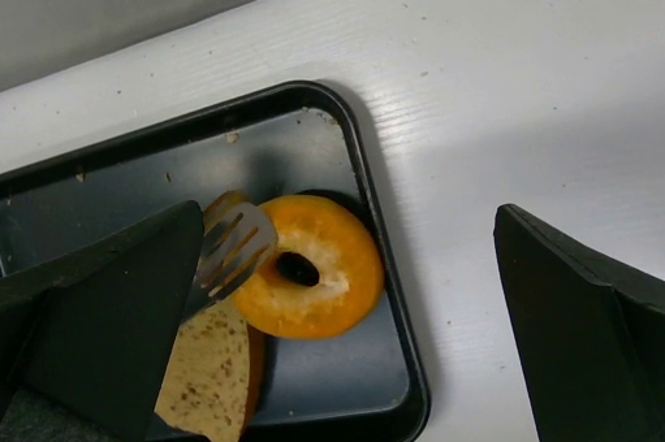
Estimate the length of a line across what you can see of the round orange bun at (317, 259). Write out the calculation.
Actual span ≈ 8.4 cm
Opposite edges: (293, 338), (335, 203)
Apparent span = √((335 − 293)² + (338 − 203)²) = 141 px
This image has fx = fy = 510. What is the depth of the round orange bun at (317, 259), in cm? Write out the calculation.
Depth = focal length × actual span / apparent span = 510 × 8.4 / 141 = 30.4 cm
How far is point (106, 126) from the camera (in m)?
0.374
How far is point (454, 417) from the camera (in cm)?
32.6
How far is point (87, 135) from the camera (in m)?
0.379
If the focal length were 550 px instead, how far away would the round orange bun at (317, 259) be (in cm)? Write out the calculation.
Depth = focal length × actual span / apparent span = 550 × 8.4 / 141 = 32.8 cm
